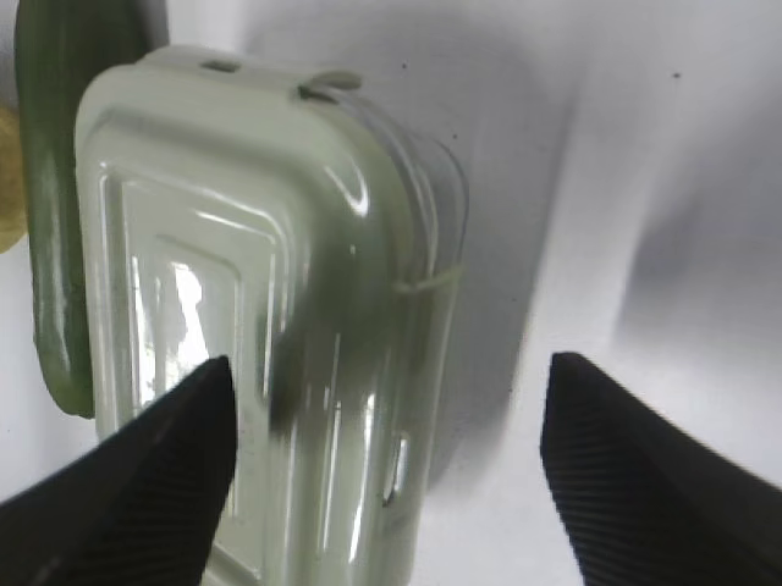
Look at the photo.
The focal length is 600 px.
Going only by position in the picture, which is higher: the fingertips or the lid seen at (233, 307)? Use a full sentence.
In the picture, the lid seen at (233, 307) appears higher than the fingertips.
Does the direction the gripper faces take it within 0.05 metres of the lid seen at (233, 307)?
Yep
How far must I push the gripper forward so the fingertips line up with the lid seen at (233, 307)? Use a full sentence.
The forward distance from the fingertips along the gripper's pointing direction to the lid seen at (233, 307) is 0.016 metres.
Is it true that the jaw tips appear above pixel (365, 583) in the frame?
Yep.
